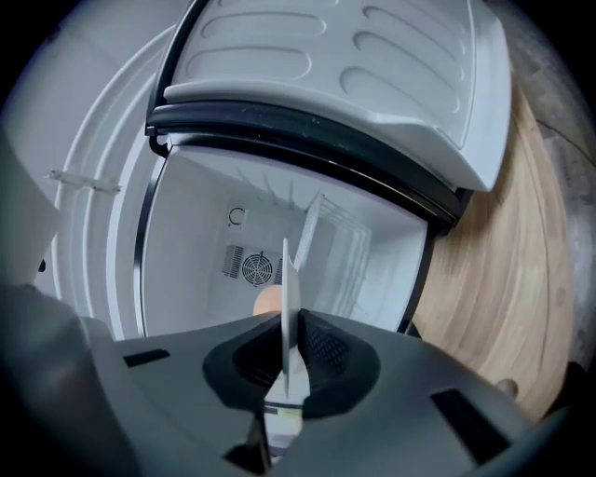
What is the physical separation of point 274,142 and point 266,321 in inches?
6.09

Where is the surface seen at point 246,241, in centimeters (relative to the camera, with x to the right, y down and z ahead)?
(-13.7, 0.3, 36.1)

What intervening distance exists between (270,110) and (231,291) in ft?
1.315

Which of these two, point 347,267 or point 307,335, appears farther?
point 347,267

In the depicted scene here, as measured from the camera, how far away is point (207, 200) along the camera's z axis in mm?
265

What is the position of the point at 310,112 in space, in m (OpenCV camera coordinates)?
(0.011, -0.112, 0.097)

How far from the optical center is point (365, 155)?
0.112m

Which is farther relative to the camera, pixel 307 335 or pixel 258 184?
pixel 258 184

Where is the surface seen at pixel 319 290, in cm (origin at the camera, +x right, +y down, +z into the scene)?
(6.2, 13.9, 37.7)

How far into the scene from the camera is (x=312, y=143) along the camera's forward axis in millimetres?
114

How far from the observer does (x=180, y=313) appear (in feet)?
0.789

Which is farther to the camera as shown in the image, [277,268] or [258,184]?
[277,268]

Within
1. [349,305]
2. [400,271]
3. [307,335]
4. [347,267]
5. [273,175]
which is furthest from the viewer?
[347,267]

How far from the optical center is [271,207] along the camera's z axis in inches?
13.93

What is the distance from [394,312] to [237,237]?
387 mm

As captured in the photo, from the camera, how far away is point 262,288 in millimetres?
365

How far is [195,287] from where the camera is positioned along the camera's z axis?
29.6 cm

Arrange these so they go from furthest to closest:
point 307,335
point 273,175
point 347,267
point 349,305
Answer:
point 347,267, point 349,305, point 273,175, point 307,335

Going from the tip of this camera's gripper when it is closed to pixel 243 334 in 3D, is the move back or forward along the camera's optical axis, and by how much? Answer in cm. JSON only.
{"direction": "back", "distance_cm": 4.3}

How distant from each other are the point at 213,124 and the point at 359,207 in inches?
8.48

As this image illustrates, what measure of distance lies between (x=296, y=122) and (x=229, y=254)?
345 mm

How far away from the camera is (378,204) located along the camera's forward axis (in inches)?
6.90

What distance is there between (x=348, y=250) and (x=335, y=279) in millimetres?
91

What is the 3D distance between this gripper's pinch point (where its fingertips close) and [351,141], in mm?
154

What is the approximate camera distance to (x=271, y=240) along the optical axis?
1.200 feet

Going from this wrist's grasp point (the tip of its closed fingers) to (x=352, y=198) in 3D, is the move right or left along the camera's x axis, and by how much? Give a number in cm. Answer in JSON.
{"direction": "right", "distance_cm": 8.4}

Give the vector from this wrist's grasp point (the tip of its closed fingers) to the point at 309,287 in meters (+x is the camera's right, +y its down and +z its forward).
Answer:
(0.040, 0.076, 0.268)
